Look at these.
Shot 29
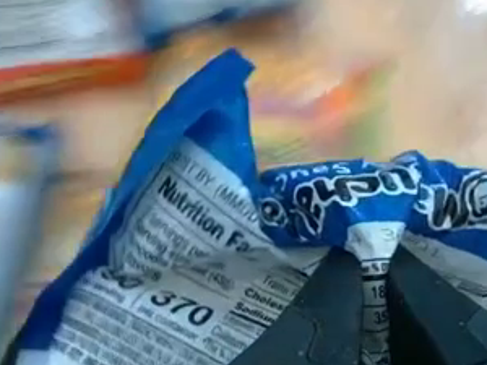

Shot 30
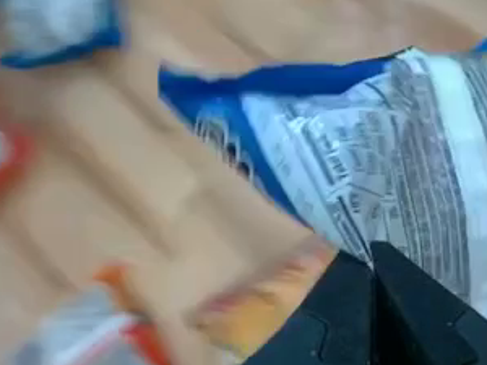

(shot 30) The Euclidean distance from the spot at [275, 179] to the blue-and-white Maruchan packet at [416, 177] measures 3.1 centimetres.
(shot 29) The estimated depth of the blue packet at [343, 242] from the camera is 10.1 centimetres.
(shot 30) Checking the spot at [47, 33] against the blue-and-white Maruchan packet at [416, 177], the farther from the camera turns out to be the spot at [47, 33].
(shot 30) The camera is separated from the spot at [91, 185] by 46.3 centimetres.
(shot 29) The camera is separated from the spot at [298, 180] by 11.0 centimetres.
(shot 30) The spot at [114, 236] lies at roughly 44.3 centimetres from the camera.
